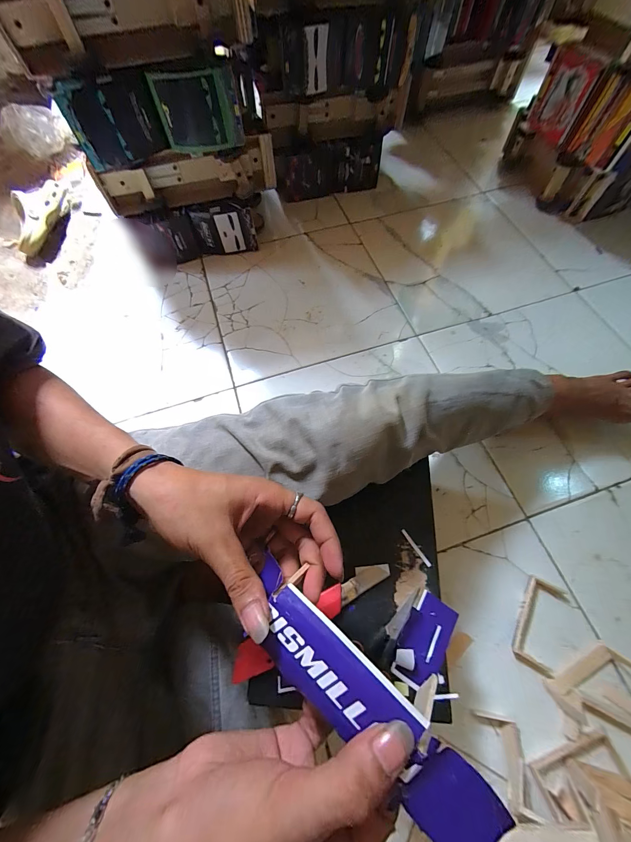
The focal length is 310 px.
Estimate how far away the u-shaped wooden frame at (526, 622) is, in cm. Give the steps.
Endpoints: (547, 582), (529, 668)
Real size ≈ 12.2 cm
Size in the image = sqrt((547 - 529)^2 + (668 - 582)^2) = 88 px
Distance = focal length * real size / size in the image = 310 * 12.2 / 88 = 43.0 cm
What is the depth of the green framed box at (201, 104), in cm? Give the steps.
Endpoints: (146, 73), (242, 146)
Real size ≈ 21.3 cm
Size in the image = sqrt((242 - 146)^2 + (146 - 73)^2) = 121 px
Distance = focal length * real size / size in the image = 310 * 21.3 / 121 = 54.6 cm
